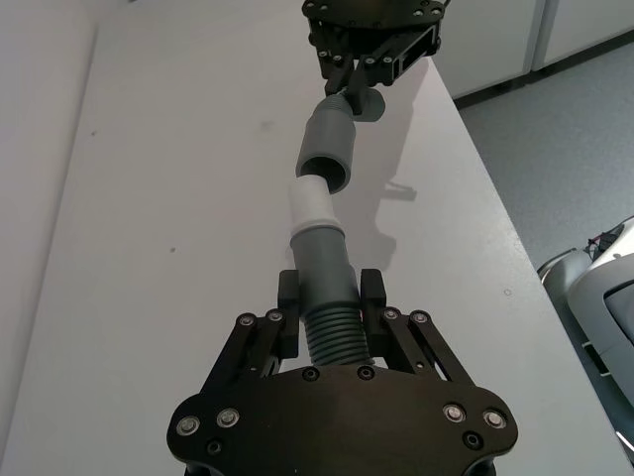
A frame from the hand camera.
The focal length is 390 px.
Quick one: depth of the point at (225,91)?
469 millimetres

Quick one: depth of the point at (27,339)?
349 millimetres

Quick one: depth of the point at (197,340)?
308 millimetres

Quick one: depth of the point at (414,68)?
430 millimetres

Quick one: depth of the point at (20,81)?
429 millimetres

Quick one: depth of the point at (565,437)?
227 millimetres

